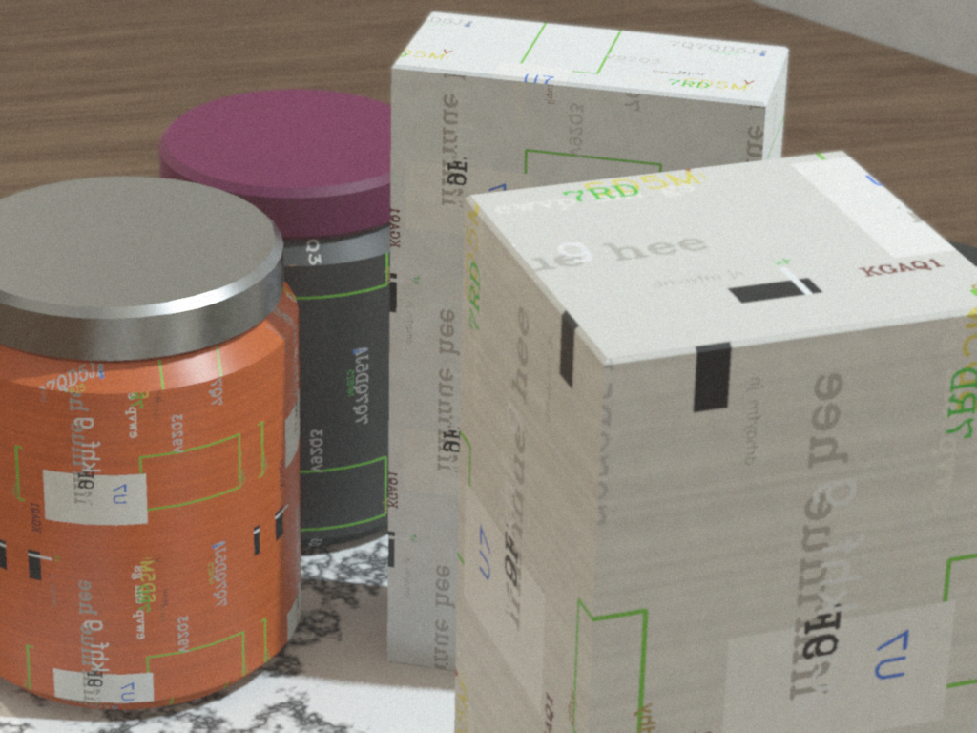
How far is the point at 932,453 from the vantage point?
0.50 meters

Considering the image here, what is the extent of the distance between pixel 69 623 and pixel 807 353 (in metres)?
0.30

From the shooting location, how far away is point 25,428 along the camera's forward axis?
0.71 metres

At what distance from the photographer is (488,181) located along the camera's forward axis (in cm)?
70.4

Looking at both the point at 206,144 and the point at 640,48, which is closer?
the point at 640,48

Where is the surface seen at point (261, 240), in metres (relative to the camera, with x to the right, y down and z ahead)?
(-0.056, -0.031, 0.733)

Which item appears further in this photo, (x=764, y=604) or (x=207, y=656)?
(x=207, y=656)

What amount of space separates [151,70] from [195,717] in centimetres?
305.8

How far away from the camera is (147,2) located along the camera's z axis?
3.97m

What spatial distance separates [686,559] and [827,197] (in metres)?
0.08

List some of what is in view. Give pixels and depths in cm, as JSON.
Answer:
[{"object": "jar", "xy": [145, 442], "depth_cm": 70.9}]

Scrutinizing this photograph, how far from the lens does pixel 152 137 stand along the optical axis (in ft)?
11.65

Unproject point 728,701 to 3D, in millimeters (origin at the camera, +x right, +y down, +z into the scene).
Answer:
(41, 57, 508)

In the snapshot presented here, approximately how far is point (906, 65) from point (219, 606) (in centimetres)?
317.3

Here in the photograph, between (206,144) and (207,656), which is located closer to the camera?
(207,656)

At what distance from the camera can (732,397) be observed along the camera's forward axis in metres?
0.48

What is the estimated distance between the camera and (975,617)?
51.8 centimetres

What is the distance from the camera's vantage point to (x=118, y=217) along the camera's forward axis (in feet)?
2.44
